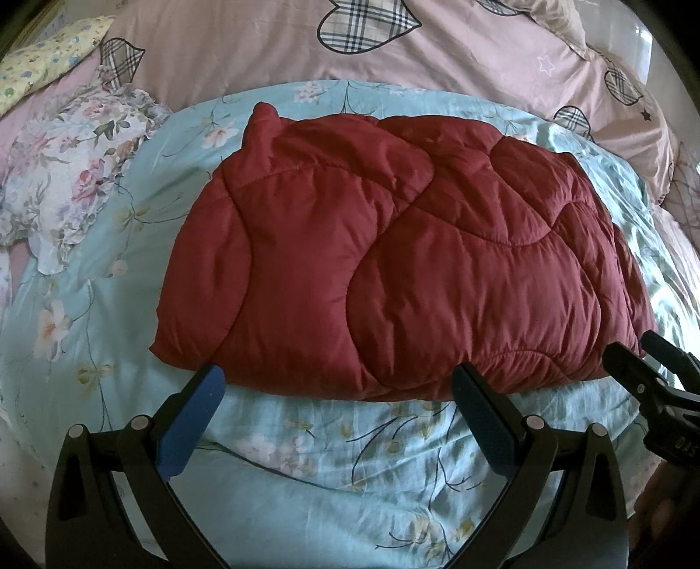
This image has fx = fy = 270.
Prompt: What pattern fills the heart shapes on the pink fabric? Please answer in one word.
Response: Plaid

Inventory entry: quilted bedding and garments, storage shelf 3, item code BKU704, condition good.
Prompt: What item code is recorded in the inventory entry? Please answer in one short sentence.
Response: The recorded item code is BKU704.

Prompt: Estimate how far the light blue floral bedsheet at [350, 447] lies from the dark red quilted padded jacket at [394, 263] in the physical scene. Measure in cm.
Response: 14.2 cm

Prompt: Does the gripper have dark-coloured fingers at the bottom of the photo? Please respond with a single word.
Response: Yes

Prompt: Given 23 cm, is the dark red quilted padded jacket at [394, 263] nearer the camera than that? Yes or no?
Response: yes

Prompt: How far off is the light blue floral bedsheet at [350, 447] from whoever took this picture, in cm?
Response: 18.3 cm

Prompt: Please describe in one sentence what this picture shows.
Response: A dark red quilted item lies folded on a light blue floral sheet, with pink heart-decorated fabric behind it and black gripper fingers in the foreground.

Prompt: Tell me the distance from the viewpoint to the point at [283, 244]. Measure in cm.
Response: 16.6 cm

